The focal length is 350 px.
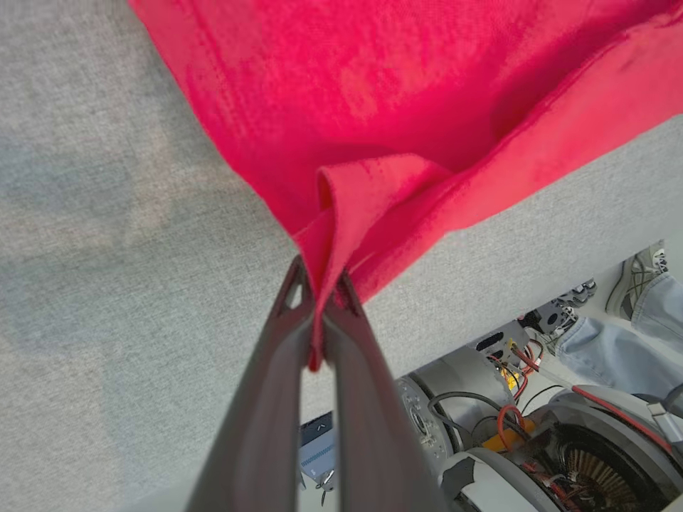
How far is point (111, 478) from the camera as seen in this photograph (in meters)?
0.175

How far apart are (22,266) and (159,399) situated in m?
0.086

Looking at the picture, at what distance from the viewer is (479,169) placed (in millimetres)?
156

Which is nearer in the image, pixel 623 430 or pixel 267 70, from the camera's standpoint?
pixel 267 70

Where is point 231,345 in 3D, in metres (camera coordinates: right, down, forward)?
(-0.053, 0.043, 0.164)

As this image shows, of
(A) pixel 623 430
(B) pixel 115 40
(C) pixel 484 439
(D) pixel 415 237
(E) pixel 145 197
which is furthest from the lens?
(C) pixel 484 439

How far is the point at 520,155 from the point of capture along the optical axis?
0.169m

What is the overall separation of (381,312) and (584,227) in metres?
0.156

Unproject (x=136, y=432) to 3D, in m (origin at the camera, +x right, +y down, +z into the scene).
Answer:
(-0.102, 0.089, 0.166)

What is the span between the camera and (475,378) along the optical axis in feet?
1.516

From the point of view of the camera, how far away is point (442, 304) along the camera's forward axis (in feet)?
0.722

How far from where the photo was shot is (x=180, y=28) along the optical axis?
9.9 centimetres

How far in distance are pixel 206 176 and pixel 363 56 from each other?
74mm

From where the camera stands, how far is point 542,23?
0.157m

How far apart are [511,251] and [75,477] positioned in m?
0.272

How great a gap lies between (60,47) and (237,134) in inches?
2.30

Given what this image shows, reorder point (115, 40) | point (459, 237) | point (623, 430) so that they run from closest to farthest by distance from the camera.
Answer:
point (115, 40)
point (459, 237)
point (623, 430)

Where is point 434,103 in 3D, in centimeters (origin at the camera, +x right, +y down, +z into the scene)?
(4.0, -6.7, 15.3)

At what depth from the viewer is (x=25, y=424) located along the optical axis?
0.138 metres

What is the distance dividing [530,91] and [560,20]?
32 mm

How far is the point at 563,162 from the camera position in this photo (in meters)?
0.192

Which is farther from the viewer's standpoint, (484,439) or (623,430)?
(484,439)
